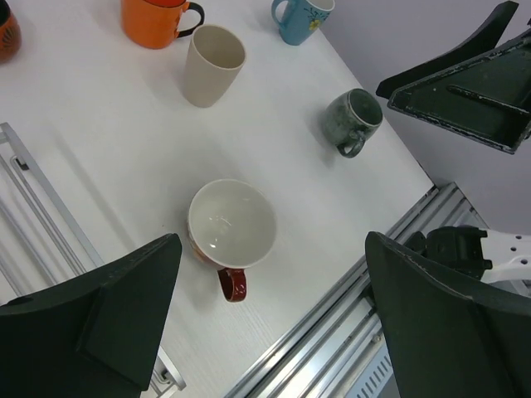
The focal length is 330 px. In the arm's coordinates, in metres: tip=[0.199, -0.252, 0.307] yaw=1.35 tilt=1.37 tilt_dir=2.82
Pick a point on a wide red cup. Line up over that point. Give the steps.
Wide red cup: at (231, 215)
Going straight down, the gripper lands at: (166, 315)
Error right in the image: about 0.065 m
Error up in the image: about 0.132 m
Image right, in the arm's axes = (cos(yaw), sin(yaw)) = (cos(1.35), sin(1.35)) = (0.219, 0.976)
Image up, in the arm's axes = (-sin(yaw), cos(yaw)) = (-0.976, 0.219)
Move = error right * image right + error up * image up = 0.065 * (0.219, 0.976) + 0.132 * (-0.976, 0.219) = (-0.115, 0.092) m
Target = tip + move = (0.199, -0.252) + (-0.115, 0.092) = (0.084, -0.160) m
Distance to move = sqrt((-0.115)^2 + 0.092^2) = 0.147 m
Already lined up (within 0.02 m)? 0.147 >= 0.02, so no
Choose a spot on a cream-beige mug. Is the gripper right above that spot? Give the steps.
Cream-beige mug: at (216, 53)
Going straight down, the gripper lands at: (166, 315)
Error right in the image: about 0.008 m
Error up in the image: about 0.366 m
Image right, in the arm's axes = (cos(yaw), sin(yaw)) = (cos(1.35), sin(1.35)) = (0.219, 0.976)
Image up, in the arm's axes = (-sin(yaw), cos(yaw)) = (-0.976, 0.219)
Move = error right * image right + error up * image up = 0.008 * (0.219, 0.976) + 0.366 * (-0.976, 0.219) = (-0.355, 0.088) m
Target = tip + move = (0.199, -0.252) + (-0.355, 0.088) = (-0.156, -0.164) m
Distance to move = sqrt((-0.355)^2 + 0.088^2) = 0.366 m
Lined up (within 0.02 m)? 0.366 >= 0.02, so no
